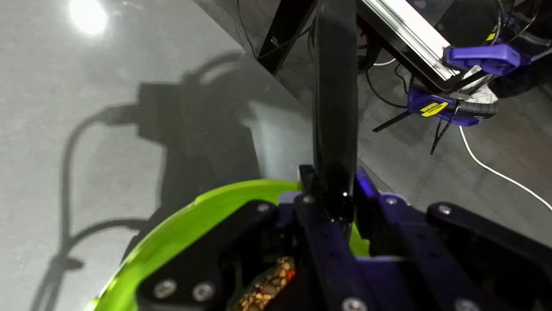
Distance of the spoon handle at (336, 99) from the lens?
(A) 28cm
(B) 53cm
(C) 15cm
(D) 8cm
C
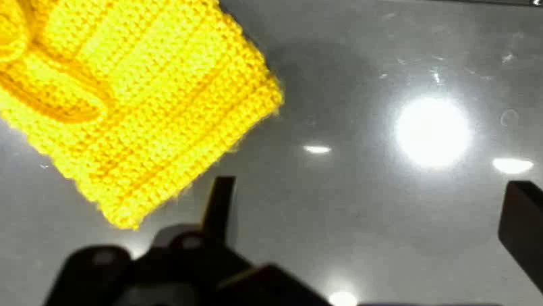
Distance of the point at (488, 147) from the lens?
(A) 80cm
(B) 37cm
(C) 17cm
B
